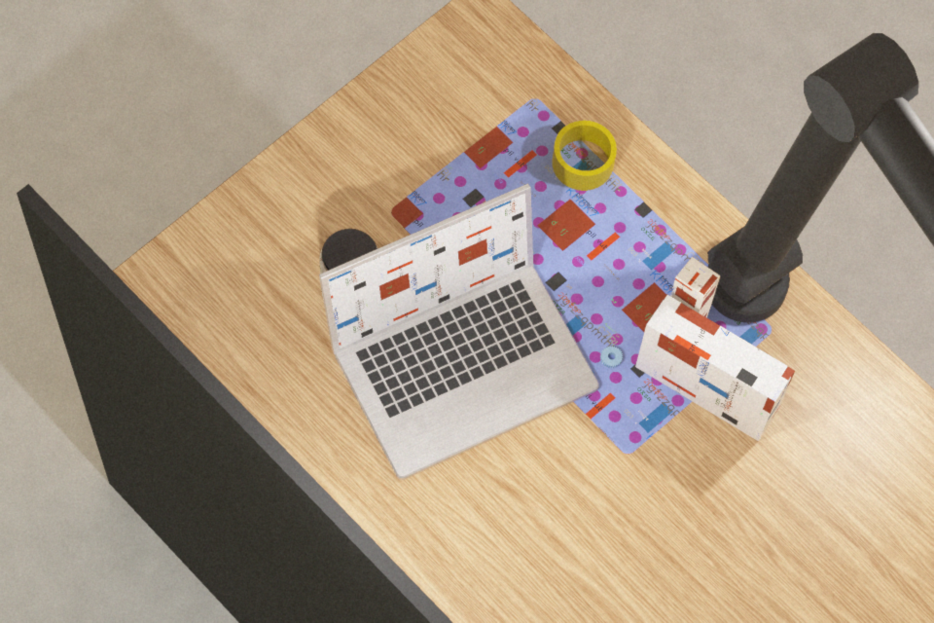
Input: How far is the surface at (718, 415) from the box at (713, 367)?
Output: Approximately 0.14 m.
Input: Could you estimate how far the box at (713, 367) is from the camera?
Output: Approximately 3.16 m.
Input: How far does the surface at (237, 568) lie from the point of view of this shot?
Output: Roughly 3.56 m from the viewpoint.
Input: What's the range from the camera to the gear at (614, 352)?
Output: 3.31 m.
Input: How far back from the lens is the laptop at (452, 335)?
Output: That's 3.31 m.
Input: If I'm looking through this camera, how far away is the surface at (556, 48)?
Output: Looks like 3.52 m.
Input: Give me the depth of the surface at (428, 286).
Output: About 3.27 m from the camera.
Input: Based on this photo, what's the distance between the gear at (614, 352) and the laptop at (452, 335)?
Output: They're about 0.23 m apart.
